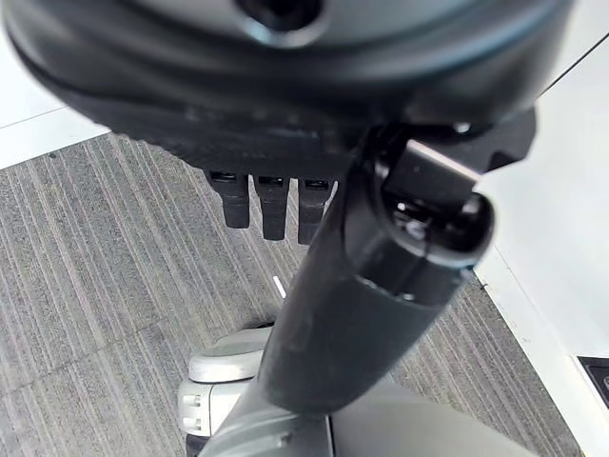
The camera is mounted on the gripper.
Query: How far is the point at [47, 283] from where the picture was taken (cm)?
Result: 54.0 cm
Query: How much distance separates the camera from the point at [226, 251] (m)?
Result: 0.606 m
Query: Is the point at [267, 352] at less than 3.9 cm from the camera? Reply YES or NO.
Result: NO
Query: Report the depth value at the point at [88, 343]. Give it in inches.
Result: 20.8 in
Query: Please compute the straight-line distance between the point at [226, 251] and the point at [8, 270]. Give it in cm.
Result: 40.2 cm
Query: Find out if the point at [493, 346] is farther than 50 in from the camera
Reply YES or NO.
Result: NO
